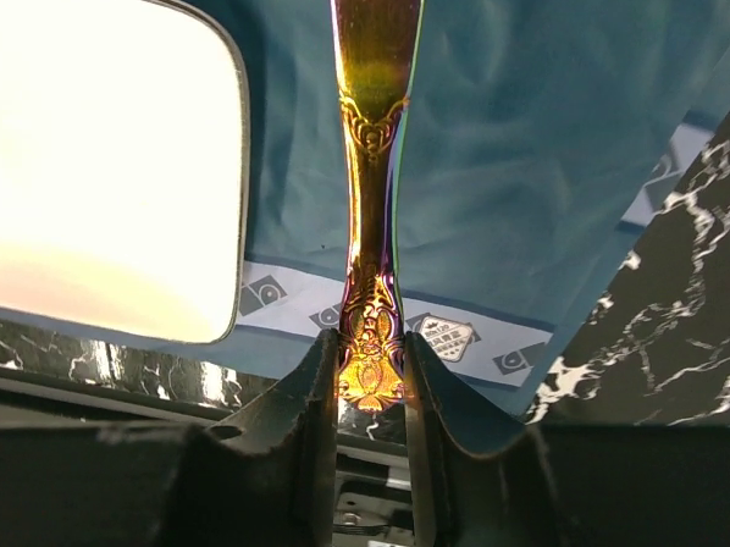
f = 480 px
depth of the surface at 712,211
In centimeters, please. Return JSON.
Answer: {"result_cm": 20}
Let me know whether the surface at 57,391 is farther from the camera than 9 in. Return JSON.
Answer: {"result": true}
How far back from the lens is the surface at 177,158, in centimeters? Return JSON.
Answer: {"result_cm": 19}
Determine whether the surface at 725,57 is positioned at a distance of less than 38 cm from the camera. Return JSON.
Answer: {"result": true}
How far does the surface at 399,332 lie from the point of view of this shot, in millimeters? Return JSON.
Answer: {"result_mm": 138}
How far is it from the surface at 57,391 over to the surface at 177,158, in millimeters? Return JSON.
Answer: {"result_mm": 235}
